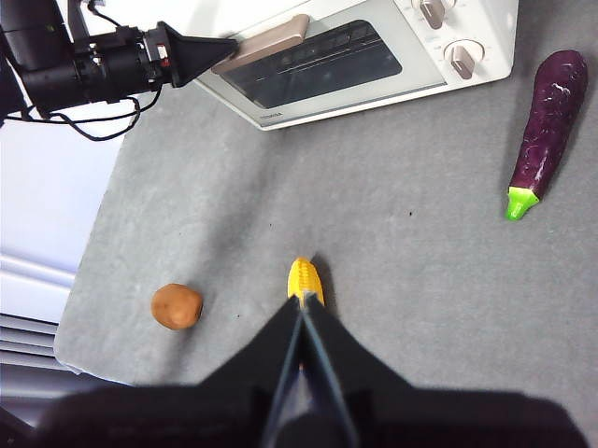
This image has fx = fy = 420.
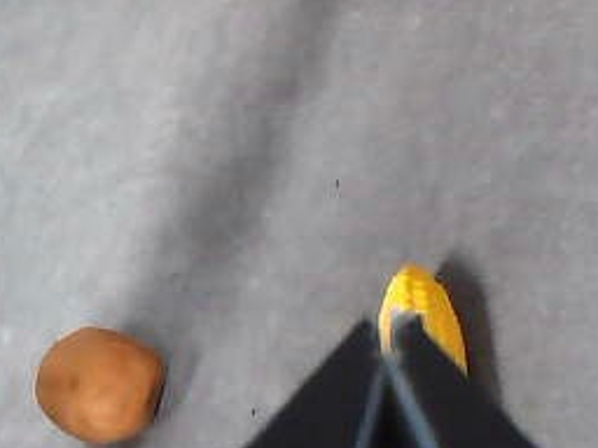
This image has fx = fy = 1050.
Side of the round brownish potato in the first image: left.
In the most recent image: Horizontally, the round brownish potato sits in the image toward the left.
